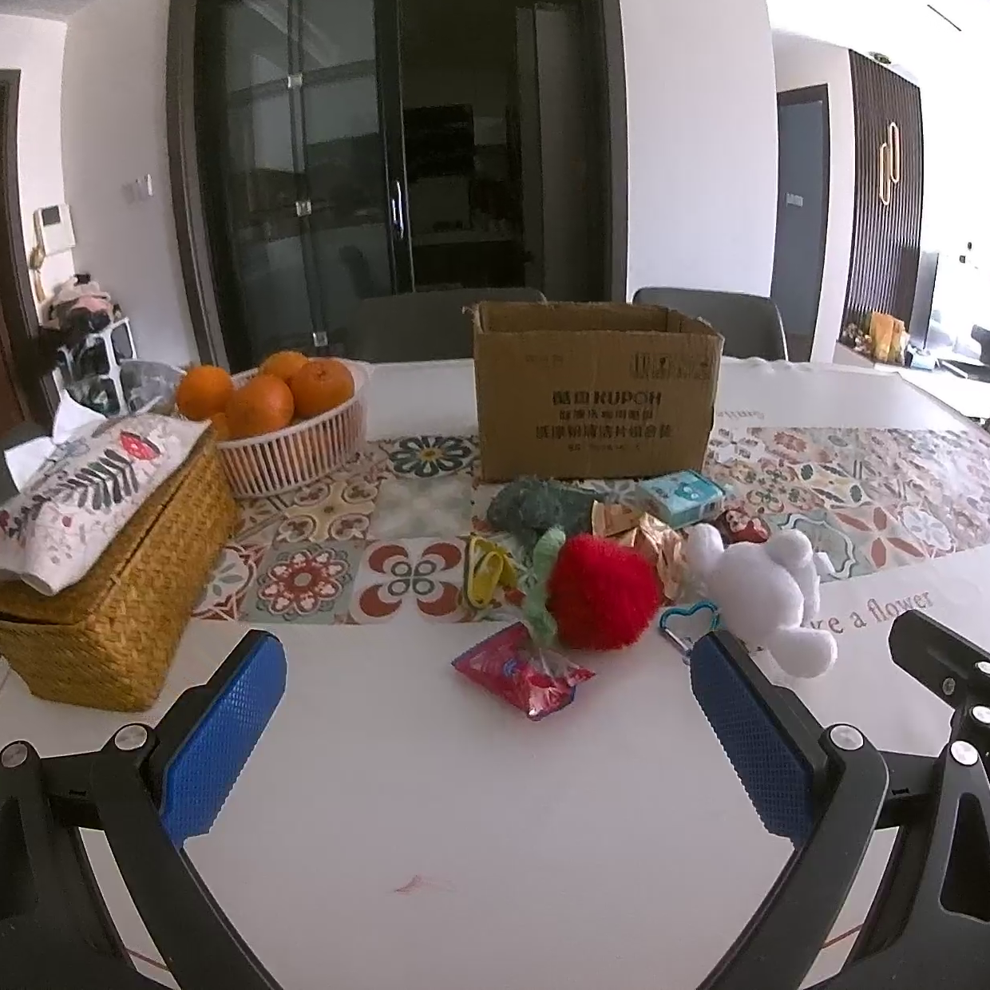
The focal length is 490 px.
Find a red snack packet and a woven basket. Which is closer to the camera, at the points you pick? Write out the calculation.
Red snack packet: at (535, 678), depth ≈ 26.6 cm
Woven basket: at (100, 642), depth ≈ 22.8 cm
Comparison: 22.8 < 26.6
Closer: woven basket
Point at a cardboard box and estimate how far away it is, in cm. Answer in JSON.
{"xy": [606, 390], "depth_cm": 43.2}
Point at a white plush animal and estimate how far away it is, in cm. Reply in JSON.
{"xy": [766, 592], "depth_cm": 28.4}
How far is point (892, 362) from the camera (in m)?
2.055
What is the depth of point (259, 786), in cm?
23.0
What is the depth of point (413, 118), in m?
1.348
